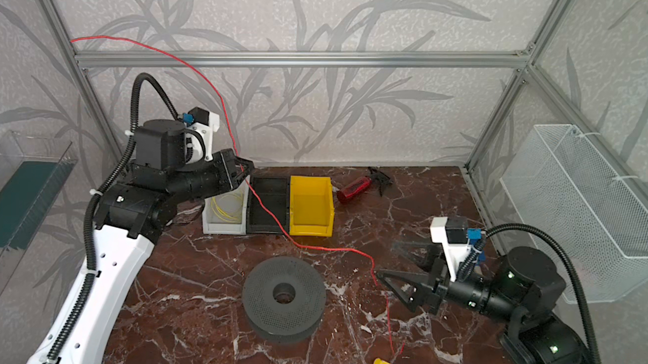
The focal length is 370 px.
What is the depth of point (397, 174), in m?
1.23
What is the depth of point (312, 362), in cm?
83.7
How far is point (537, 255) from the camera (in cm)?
48.6
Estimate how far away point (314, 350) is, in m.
0.85
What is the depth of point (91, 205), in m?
0.47
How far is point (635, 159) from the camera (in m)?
0.71
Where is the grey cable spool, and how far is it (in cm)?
(267, 317), 83.7 cm
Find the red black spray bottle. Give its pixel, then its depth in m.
(351, 188), 1.126 m
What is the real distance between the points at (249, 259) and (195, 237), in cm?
17.8
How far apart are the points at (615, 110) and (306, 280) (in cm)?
74.8
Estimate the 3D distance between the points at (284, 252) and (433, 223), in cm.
54.7
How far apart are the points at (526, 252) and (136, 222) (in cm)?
51.0
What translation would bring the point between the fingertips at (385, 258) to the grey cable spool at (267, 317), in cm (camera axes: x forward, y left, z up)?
22.2, 20.8, -17.3
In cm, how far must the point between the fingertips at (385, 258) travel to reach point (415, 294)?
8.1
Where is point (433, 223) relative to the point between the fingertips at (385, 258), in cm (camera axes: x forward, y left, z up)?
-8.1, -4.8, 6.5
